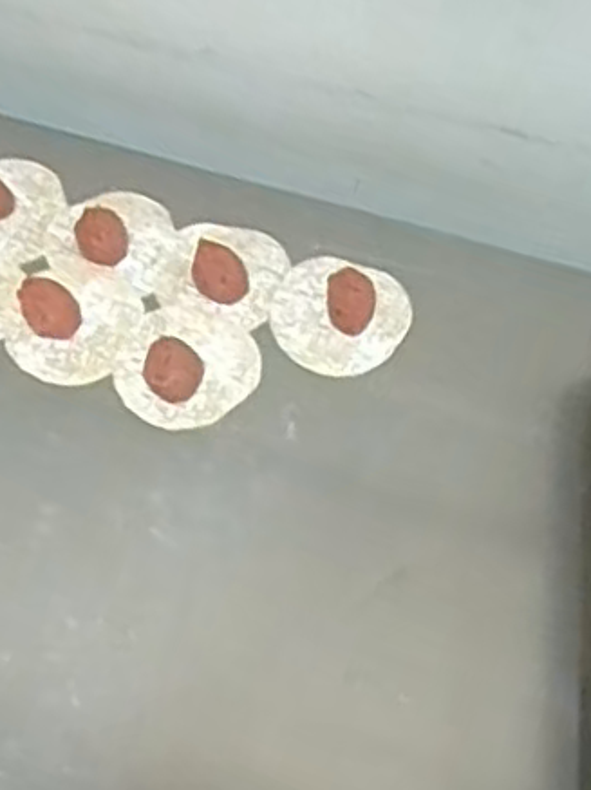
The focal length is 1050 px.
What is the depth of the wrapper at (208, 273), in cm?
64.7
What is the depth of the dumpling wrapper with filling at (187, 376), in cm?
61.7
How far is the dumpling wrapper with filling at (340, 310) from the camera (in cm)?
63.5
